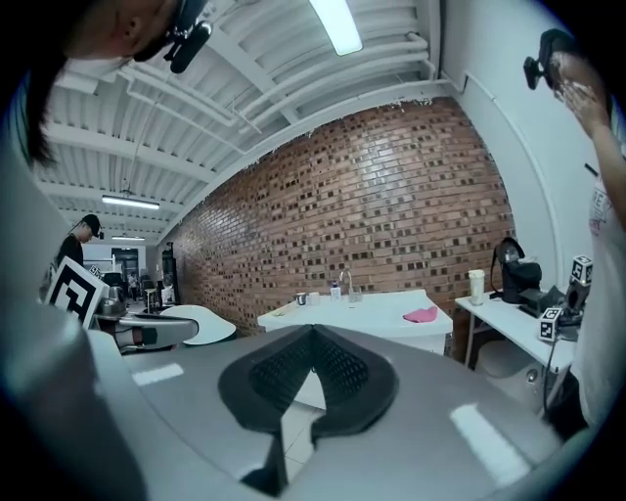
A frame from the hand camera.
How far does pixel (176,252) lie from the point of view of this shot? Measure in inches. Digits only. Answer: 108.1
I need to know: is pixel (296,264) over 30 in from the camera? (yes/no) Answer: Yes
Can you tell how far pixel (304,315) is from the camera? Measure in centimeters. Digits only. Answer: 88.9
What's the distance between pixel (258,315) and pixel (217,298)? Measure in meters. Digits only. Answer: 0.860
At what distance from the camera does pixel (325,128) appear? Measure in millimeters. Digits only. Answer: 1233
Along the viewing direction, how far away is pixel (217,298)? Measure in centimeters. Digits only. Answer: 184.9
